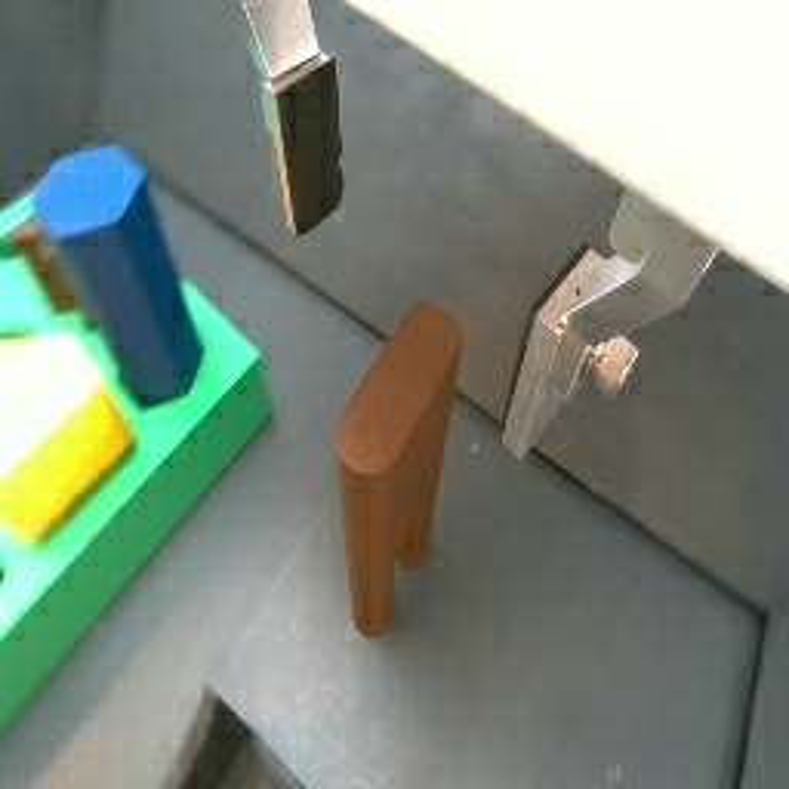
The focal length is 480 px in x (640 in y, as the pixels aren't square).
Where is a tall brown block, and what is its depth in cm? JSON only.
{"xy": [389, 439], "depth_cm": 16.3}
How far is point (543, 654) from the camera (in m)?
0.28
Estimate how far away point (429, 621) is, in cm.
28.5
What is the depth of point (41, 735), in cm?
25.4
